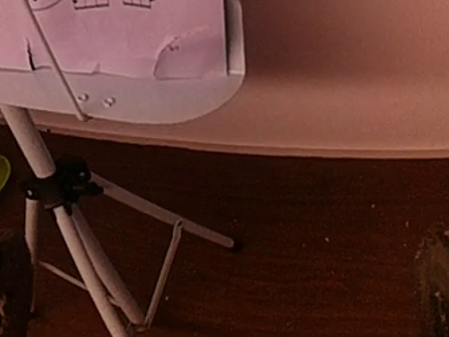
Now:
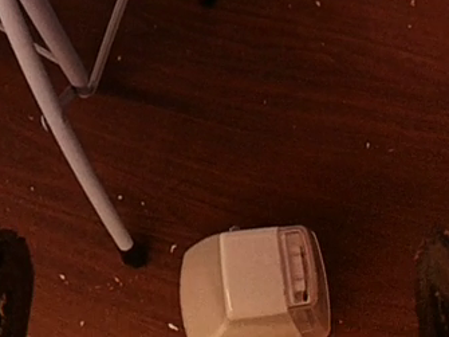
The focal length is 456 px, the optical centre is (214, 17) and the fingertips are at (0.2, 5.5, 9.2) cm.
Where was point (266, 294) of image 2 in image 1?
out of view
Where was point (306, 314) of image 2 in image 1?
out of view
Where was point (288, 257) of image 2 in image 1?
out of view
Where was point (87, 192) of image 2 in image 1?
out of view
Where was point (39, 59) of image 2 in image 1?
[111, 307]
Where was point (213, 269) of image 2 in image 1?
out of view
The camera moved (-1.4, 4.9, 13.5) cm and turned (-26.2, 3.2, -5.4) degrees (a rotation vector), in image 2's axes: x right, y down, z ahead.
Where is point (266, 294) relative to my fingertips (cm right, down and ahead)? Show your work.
Same point in image 1: out of view, so can't triangulate
Depth by eye ≈ 15.7 cm
Right of the camera ≈ 2.1 cm
Down from the camera ≈ 11.0 cm
From the fingertips = (right, down, depth) − fingertips = (2.1, 11.0, 15.7) − (0.2, 5.5, 9.2) = (1.9, 5.5, 6.5) cm
Between the fingers? no
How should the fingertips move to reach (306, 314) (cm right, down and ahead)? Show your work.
Same point in image 1: out of view, so can't triangulate
Depth by eye ≈ 16.0 cm
Right of the camera ≈ 3.8 cm
Down from the camera ≈ 12.4 cm
From the fingertips = (right, down, depth) − fingertips = (3.8, 12.4, 16.0) − (0.2, 5.5, 9.2) = (3.6, 6.9, 6.8) cm
Between the fingers? no
